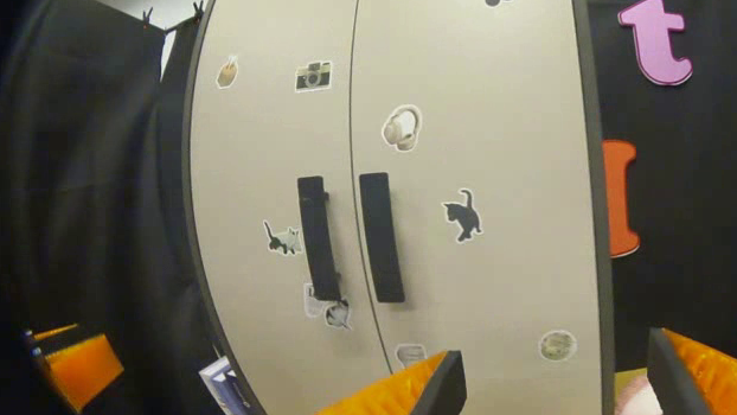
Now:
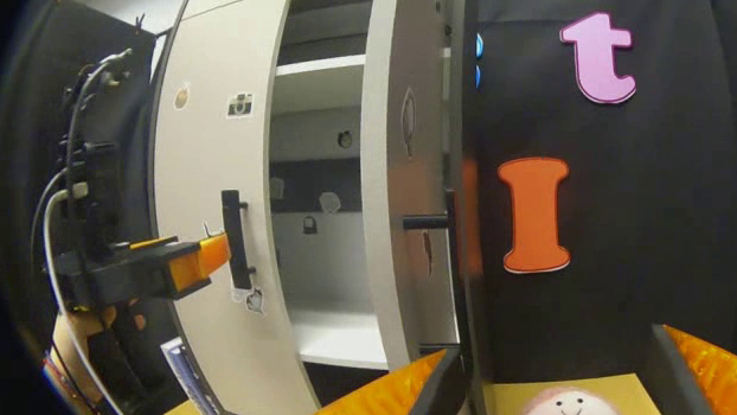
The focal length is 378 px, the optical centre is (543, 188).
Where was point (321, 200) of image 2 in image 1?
hidden
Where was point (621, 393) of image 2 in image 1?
hidden
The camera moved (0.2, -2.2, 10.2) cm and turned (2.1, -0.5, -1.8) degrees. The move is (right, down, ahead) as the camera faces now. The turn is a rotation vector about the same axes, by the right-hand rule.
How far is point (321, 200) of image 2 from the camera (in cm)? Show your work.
Same point in image 1: hidden, so can't triangulate
Depth by eye ≈ 37.9 cm
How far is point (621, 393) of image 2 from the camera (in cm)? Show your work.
Same point in image 1: hidden, so can't triangulate
Depth by eye ≈ 41.3 cm
